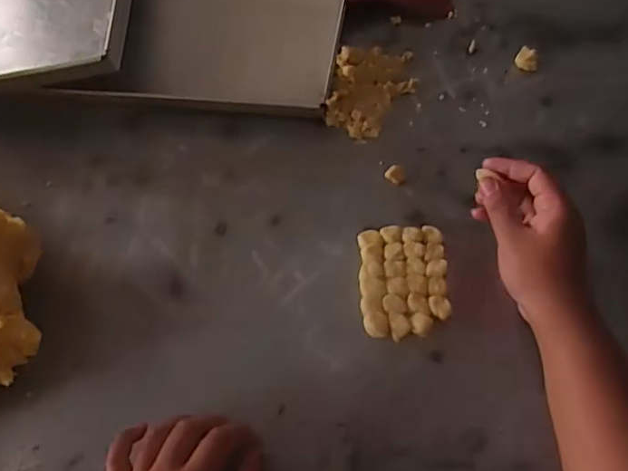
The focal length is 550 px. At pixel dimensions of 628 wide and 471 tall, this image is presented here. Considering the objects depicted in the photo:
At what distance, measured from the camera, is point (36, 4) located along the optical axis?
689 millimetres

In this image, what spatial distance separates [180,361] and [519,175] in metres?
0.341

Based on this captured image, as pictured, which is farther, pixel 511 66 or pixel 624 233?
pixel 511 66

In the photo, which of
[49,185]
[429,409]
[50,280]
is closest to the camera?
[429,409]

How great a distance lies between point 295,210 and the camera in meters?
0.568

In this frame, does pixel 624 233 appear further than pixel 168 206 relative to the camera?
No

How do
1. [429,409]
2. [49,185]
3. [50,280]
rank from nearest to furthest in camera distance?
[429,409]
[50,280]
[49,185]

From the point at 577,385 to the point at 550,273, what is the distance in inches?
3.25

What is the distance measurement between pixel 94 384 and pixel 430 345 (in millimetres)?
300

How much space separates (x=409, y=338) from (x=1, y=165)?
0.462 meters

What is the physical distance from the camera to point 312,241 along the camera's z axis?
551 mm

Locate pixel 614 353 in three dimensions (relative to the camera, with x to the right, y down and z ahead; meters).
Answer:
(0.216, 0.084, 0.389)

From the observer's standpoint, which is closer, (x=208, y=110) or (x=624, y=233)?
(x=624, y=233)

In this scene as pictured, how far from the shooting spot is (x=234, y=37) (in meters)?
0.652

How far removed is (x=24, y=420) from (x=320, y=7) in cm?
55.5

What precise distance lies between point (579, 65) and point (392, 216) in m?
0.287

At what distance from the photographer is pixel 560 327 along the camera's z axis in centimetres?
40.6

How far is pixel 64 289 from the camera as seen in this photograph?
55.0cm

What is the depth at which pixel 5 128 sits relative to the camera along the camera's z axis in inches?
23.73

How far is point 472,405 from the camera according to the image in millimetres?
466

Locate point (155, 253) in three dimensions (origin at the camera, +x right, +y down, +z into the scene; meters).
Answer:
(-0.158, 0.017, 0.564)

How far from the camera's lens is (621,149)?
55.4 centimetres

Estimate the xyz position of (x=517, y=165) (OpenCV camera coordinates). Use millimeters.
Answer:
(170, -59, 448)
